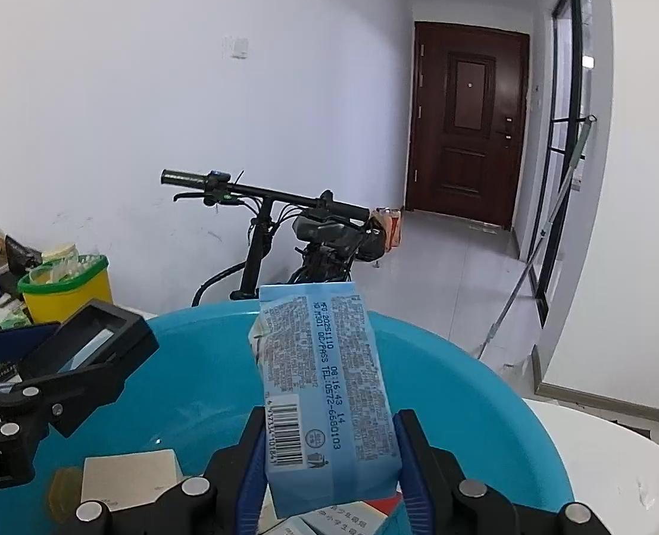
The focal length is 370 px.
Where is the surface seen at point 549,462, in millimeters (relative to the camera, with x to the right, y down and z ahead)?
(123, 102, 153)

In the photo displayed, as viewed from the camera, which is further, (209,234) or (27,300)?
(209,234)

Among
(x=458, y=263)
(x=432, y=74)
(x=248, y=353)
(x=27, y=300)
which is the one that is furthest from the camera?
(x=432, y=74)

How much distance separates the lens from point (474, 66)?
3200 millimetres

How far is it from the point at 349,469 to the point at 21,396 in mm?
116

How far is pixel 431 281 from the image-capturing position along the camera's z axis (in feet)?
8.000

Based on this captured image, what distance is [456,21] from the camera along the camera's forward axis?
3057mm

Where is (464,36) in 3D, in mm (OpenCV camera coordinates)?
(1380, -2489, 3103)

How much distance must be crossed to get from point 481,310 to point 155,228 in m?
1.843

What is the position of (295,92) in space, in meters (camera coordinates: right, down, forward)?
(-0.149, -0.797, 1.517)

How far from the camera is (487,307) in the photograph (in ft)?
6.941

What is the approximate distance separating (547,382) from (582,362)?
18.4cm

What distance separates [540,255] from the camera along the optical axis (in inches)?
96.69

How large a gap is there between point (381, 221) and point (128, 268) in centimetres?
217.0

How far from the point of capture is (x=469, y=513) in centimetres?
6.0

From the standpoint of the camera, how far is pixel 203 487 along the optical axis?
6.7 cm

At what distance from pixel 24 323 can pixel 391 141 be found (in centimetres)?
316.4

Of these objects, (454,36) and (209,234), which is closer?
(209,234)

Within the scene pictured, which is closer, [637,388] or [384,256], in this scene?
[637,388]

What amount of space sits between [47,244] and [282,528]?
78.8 cm

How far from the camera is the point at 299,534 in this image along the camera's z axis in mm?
173

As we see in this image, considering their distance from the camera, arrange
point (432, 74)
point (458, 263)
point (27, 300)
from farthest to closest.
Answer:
point (432, 74)
point (458, 263)
point (27, 300)

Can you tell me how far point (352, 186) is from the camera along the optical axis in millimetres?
2422
